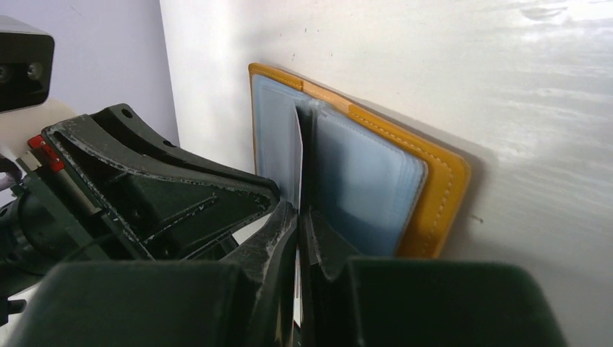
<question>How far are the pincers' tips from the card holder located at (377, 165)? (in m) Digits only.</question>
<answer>0.05</answer>
